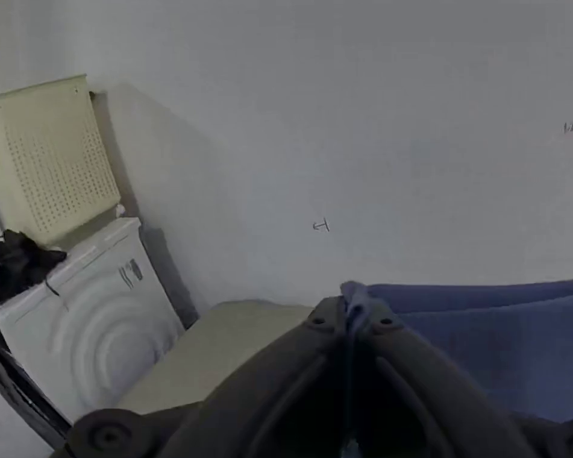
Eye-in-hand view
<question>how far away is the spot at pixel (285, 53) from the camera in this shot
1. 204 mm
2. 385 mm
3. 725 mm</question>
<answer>3.</answer>
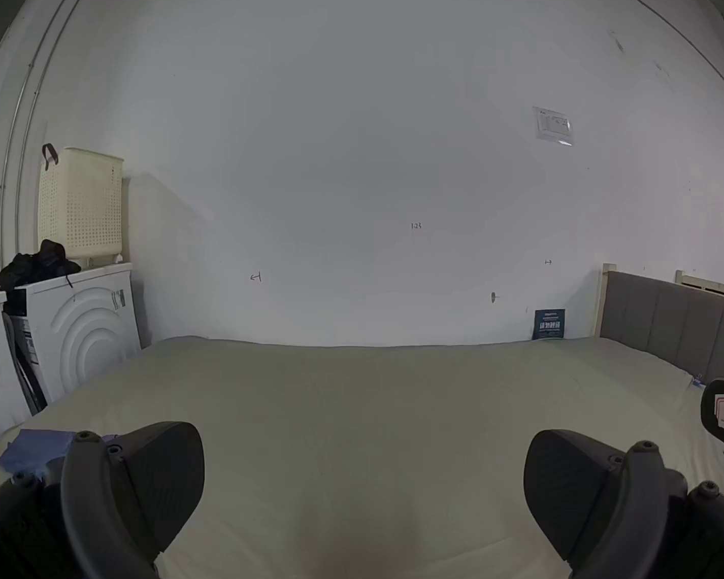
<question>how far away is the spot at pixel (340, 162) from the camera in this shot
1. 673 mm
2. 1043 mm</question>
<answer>2.</answer>
